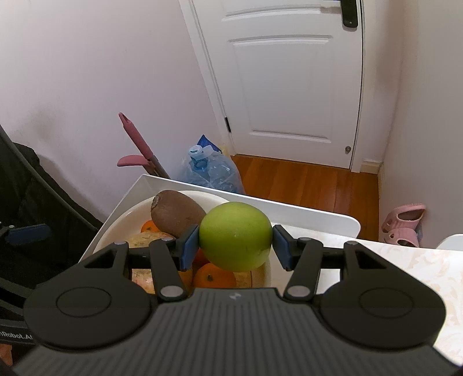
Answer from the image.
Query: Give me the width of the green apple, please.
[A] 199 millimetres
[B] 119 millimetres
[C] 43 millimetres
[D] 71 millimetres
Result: C
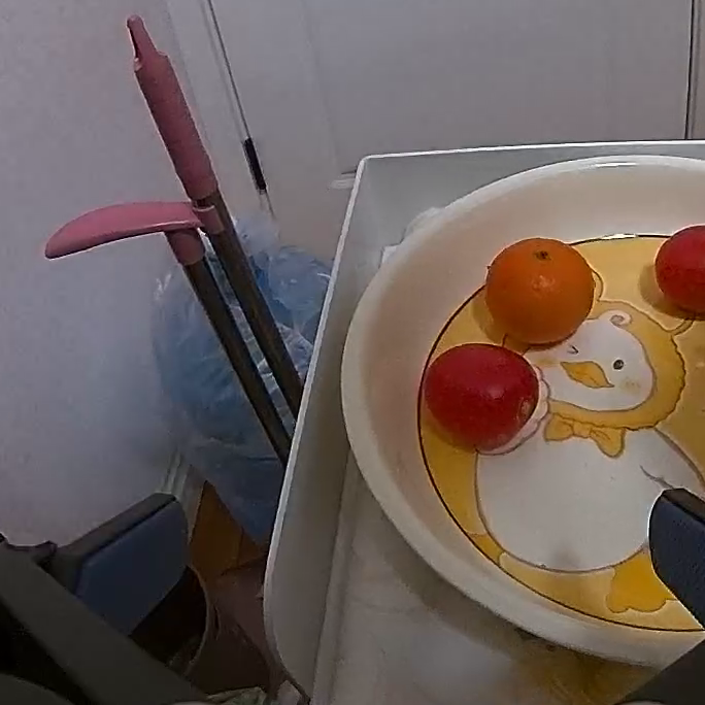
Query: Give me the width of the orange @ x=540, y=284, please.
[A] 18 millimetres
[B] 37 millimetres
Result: B
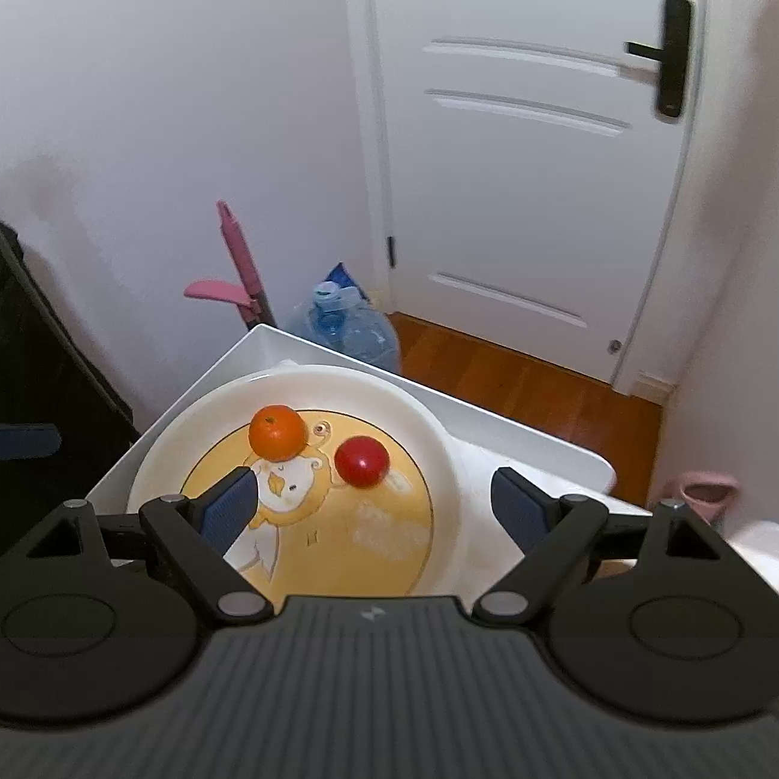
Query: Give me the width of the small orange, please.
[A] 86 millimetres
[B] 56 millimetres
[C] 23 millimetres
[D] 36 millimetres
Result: D
